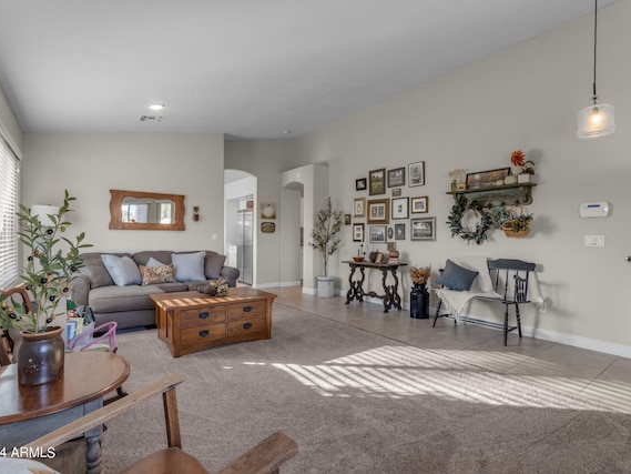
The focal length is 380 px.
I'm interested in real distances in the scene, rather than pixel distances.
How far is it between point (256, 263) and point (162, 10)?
18.3 ft

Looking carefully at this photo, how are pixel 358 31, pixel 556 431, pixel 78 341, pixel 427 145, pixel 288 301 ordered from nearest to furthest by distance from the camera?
pixel 556 431, pixel 78 341, pixel 358 31, pixel 427 145, pixel 288 301

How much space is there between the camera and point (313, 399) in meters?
2.69

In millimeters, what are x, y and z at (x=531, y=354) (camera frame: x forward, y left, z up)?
(3594, -2119, -1150)

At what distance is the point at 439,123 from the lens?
5310 millimetres

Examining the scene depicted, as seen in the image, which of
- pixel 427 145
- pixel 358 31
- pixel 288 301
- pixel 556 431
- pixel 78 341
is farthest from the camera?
pixel 288 301

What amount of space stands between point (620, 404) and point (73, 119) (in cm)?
671

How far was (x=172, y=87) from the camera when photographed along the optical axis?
14.7 ft

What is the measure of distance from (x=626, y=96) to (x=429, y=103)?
94.7 inches

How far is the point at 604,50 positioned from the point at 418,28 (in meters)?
1.88

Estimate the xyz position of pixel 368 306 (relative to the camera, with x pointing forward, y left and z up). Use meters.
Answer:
(6.05, -0.87, -1.13)

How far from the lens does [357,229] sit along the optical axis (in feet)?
22.1

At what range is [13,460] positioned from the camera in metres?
0.77

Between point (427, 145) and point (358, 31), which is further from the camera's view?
point (427, 145)

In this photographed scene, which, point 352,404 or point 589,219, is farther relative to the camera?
point 589,219

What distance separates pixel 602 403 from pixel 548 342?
156 centimetres

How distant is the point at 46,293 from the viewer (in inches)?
63.3

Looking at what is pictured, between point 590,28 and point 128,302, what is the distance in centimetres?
591

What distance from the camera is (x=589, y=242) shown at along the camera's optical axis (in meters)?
3.76

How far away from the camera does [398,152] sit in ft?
19.5

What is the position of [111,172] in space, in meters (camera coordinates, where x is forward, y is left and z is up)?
(6.16, 3.26, 1.03)

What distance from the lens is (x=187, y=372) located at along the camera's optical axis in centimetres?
323

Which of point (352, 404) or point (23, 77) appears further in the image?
point (23, 77)
